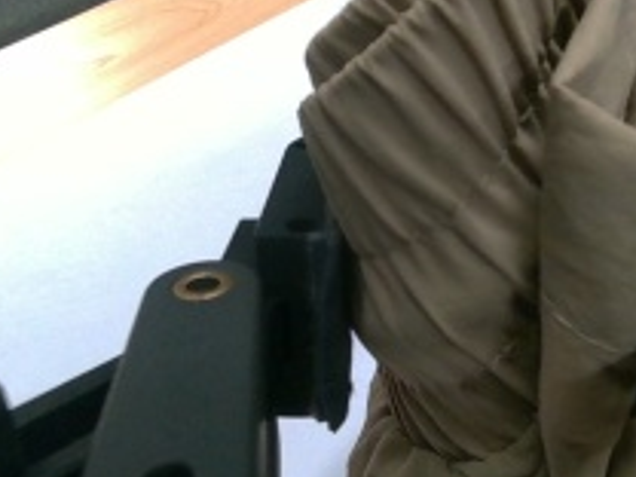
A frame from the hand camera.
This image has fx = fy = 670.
Operator: how far away is the point at (576,166) from the camera in this shot
Robot: The distance from the camera to the point at (576,166) is 6.9 cm.
Operator: how far away is the point at (350,255) from the camera in this shot
Robot: The distance from the camera to the point at (350,255) is 9.2 cm.
Operator: how far away is the gathered waistband at (499,188) from the camera in this shot
Robot: The distance from the camera to the gathered waistband at (499,188) is 7.8 cm.
Operator: how far away is the point at (22,353) from the camera in this shot
Robot: The distance from the camera to the point at (22,353) is 29.8 cm.
Operator: how far away is the point at (148,258) from the camera in this shot
Robot: The distance from the camera to the point at (148,258) is 32.4 cm.
Operator: how far away is the point at (22,209) from the camera in this shot
Robot: The distance from the camera to the point at (22,209) is 33.8 cm.
Operator: what depth is the point at (463,230) at
Robot: The point at (463,230) sits 8.1 cm from the camera.
